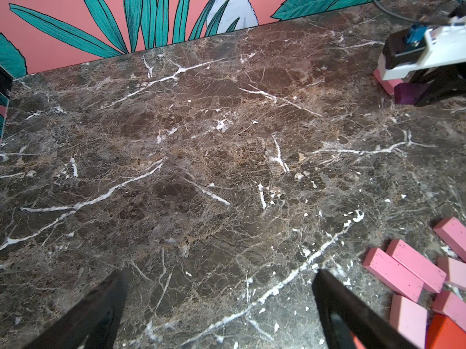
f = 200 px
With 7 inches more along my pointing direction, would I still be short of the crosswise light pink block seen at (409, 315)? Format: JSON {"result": false}
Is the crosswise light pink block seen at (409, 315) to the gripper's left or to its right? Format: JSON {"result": "right"}
